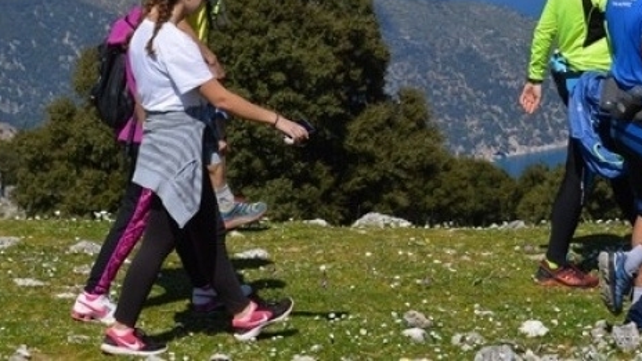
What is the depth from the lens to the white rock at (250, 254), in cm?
1332.0
